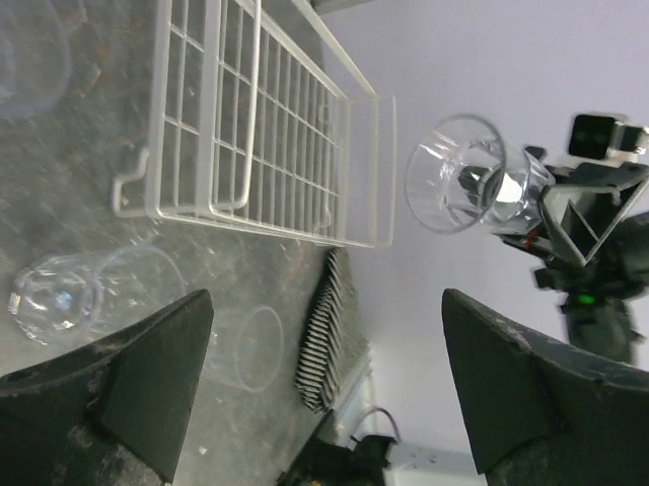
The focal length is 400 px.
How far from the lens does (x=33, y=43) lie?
28.7 centimetres

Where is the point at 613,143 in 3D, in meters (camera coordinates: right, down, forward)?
(0.260, -0.091, 0.360)

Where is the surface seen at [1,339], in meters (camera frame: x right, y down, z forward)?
(-0.225, 0.067, 0.267)

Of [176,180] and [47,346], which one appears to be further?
[176,180]

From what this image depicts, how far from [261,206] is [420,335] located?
0.521 m

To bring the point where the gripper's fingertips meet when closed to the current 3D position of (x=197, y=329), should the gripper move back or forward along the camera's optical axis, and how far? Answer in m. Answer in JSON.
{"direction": "back", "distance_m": 0.018}

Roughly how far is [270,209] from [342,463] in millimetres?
419

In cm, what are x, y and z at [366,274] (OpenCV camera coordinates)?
(8.0, 7.3, 89.2)

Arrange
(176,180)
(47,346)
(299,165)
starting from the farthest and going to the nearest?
1. (299,165)
2. (176,180)
3. (47,346)

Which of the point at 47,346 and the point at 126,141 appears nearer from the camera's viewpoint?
the point at 47,346

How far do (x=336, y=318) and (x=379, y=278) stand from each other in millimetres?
233

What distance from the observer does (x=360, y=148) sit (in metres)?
0.761

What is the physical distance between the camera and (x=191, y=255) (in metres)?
0.429

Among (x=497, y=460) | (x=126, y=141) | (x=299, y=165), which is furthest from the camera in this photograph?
(x=299, y=165)

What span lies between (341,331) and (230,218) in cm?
42.3

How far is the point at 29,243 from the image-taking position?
28.3cm

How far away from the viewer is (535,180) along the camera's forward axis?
0.937 feet

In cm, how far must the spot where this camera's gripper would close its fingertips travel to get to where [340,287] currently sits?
57.5

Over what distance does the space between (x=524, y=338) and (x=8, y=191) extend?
328 millimetres

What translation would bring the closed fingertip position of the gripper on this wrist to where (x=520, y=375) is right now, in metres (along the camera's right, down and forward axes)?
(0.044, 0.010, -0.063)

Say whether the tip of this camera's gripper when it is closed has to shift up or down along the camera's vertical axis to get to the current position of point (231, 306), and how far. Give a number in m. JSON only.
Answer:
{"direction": "down", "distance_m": 0.060}

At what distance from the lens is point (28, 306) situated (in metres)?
0.282

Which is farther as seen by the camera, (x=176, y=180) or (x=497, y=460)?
(x=176, y=180)

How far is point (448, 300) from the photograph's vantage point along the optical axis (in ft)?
0.457

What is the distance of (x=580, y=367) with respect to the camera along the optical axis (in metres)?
0.076

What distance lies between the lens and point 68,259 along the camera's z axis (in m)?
0.308

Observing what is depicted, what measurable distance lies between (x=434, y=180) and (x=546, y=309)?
596mm
